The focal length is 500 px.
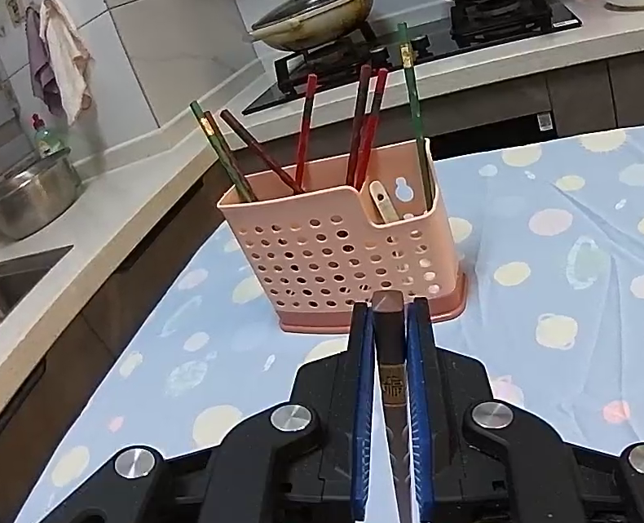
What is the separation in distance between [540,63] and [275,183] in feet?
1.911

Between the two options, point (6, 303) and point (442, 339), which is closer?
point (442, 339)

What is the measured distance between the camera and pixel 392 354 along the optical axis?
0.388 feet

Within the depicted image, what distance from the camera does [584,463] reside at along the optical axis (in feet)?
0.236

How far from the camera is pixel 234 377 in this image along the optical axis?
47.6 cm

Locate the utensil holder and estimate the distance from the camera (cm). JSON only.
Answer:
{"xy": [339, 250], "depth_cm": 41.6}

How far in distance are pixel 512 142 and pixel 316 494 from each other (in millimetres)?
933

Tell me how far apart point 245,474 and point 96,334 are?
737 millimetres

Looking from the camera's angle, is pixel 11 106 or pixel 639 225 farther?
pixel 11 106

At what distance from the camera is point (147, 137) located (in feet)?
3.636

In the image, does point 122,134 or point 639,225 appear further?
point 122,134

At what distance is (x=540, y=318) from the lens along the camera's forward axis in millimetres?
384

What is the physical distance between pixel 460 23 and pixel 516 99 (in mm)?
313

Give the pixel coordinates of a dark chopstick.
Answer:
(396,430)

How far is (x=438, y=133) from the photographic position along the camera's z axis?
36.25 inches

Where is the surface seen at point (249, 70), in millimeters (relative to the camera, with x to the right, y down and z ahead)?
(-234, -572, 1457)

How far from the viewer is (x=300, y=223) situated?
41.2 centimetres

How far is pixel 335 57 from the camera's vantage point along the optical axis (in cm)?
116.5

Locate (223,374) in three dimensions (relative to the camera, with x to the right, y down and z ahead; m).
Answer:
(-0.098, 0.111, 0.485)
